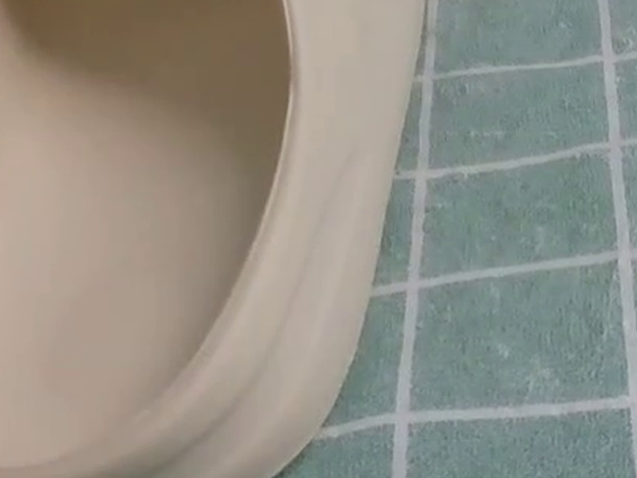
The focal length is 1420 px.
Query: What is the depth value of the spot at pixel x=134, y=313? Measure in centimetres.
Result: 31.0 cm.
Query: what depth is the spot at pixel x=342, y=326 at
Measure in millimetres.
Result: 303 mm.
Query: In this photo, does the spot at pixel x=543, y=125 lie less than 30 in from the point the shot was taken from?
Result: Yes.
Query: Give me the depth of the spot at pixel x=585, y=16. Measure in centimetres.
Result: 38.5 cm.
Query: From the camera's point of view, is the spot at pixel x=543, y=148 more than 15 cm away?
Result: Yes.
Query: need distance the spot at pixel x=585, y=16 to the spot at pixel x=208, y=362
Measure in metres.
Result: 0.172 m.
